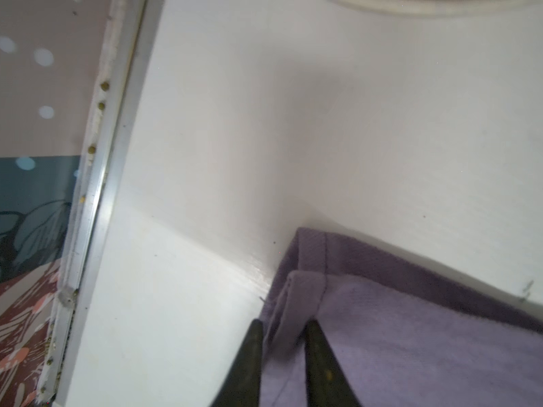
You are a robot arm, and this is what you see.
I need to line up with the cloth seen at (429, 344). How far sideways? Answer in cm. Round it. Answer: 6 right
